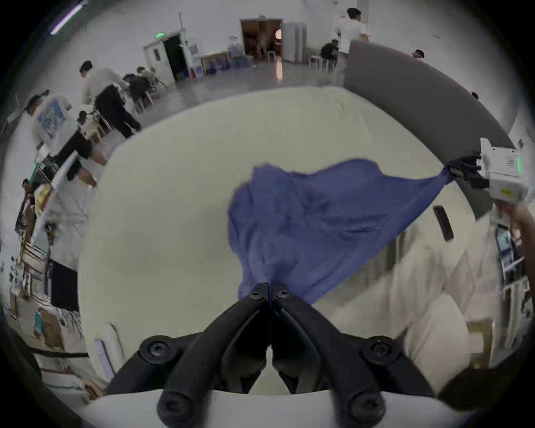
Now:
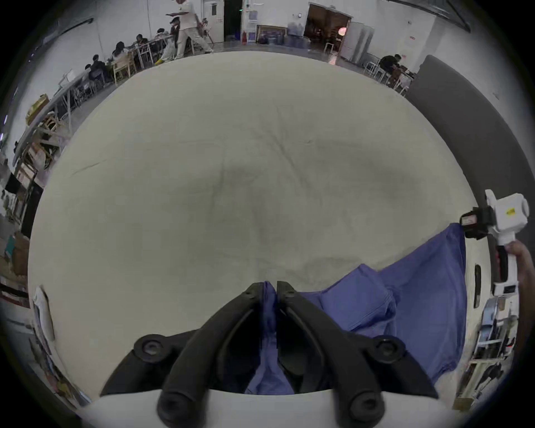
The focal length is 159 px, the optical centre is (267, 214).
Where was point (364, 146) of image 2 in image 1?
[293, 139]
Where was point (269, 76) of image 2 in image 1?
[220, 110]
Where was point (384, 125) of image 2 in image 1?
[313, 114]
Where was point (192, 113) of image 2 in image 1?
[180, 157]
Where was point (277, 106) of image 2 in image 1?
[231, 135]
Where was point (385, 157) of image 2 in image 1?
[312, 139]
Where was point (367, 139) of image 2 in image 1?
[296, 133]
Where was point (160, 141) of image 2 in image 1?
[169, 180]
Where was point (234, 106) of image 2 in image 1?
[205, 144]
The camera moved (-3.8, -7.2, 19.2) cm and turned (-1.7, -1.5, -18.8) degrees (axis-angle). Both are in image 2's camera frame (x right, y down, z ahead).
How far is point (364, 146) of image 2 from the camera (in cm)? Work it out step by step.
Match in image 1: (293, 139)
Lens distortion: too large to triangulate
Depth ~ 30.2 cm
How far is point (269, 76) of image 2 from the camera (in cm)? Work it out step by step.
Match in image 1: (220, 110)
Lens distortion: too large to triangulate
Depth ~ 40.4 cm
